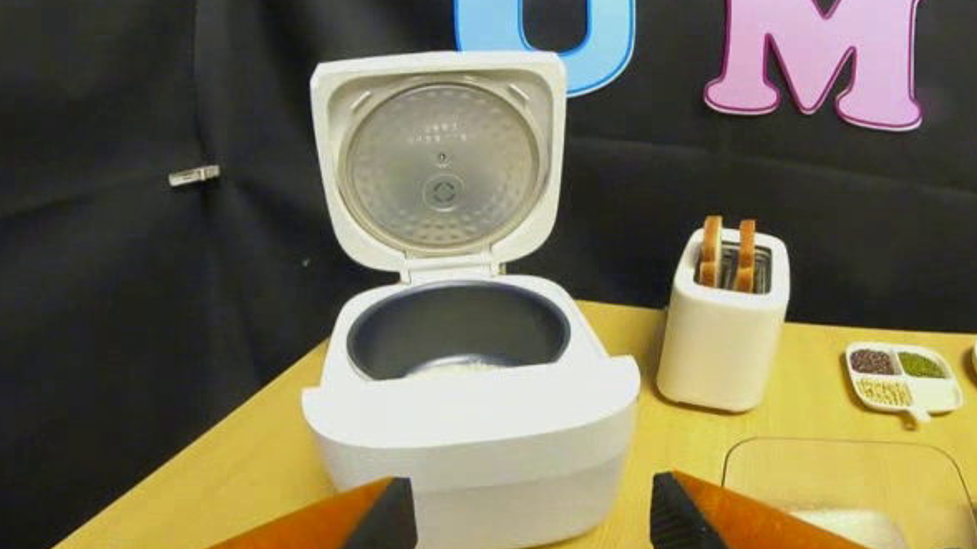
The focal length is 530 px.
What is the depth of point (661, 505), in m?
0.13
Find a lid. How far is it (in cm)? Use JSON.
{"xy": [433, 120], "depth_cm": 48.0}
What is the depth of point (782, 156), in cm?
71.8
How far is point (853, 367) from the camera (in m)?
0.57
